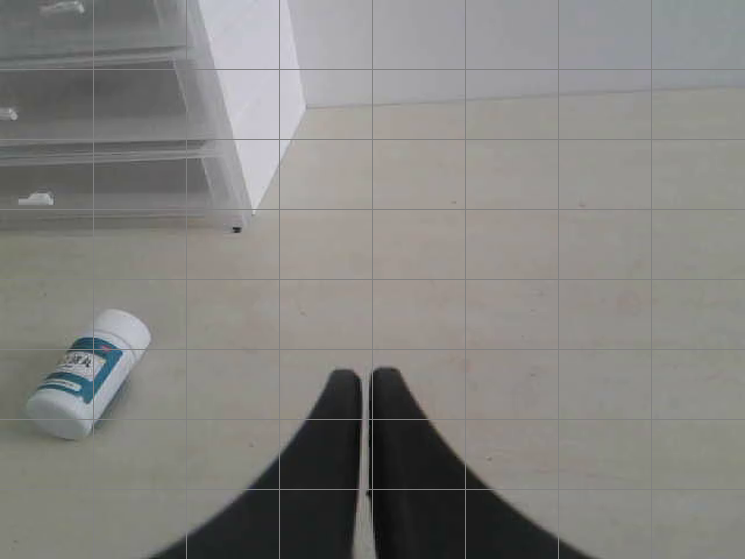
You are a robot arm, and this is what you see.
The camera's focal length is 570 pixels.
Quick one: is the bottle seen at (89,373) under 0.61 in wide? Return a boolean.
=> false
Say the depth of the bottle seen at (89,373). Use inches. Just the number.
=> 13.0
